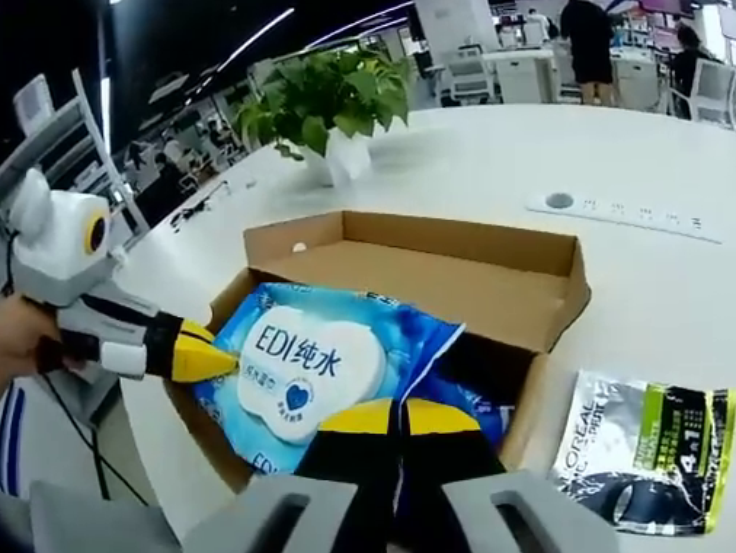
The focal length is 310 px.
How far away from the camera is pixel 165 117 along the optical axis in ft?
15.32

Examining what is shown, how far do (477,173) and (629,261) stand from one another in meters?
0.31

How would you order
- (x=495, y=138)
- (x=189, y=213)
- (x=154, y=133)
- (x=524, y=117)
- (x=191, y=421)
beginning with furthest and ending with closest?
(x=154, y=133), (x=189, y=213), (x=524, y=117), (x=495, y=138), (x=191, y=421)

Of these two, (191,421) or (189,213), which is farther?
(189,213)

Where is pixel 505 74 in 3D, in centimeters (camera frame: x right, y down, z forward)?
(123.8, -188.7, 219.4)

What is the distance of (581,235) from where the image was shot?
294 mm

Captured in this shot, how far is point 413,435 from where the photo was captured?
0.270ft

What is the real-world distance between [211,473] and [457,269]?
32.7 cm

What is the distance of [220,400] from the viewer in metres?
0.17

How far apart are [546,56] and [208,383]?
3.23m

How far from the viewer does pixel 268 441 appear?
0.14 metres

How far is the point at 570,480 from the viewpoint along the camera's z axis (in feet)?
0.45

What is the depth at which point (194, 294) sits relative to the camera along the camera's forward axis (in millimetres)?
532

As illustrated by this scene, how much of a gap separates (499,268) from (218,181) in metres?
1.46

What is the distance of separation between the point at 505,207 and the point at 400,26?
5994mm

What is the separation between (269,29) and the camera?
4348mm

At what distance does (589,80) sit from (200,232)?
273.2 centimetres

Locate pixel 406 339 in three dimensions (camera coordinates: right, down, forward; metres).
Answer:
(0.017, 0.029, 0.138)

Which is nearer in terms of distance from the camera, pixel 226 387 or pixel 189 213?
pixel 226 387

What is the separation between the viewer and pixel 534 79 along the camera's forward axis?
81.01 inches

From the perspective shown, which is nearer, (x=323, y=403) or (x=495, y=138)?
(x=323, y=403)

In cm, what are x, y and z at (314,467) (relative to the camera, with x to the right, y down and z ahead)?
(-1.5, 4.9, 6.7)

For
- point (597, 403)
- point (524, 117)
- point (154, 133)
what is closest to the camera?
point (597, 403)
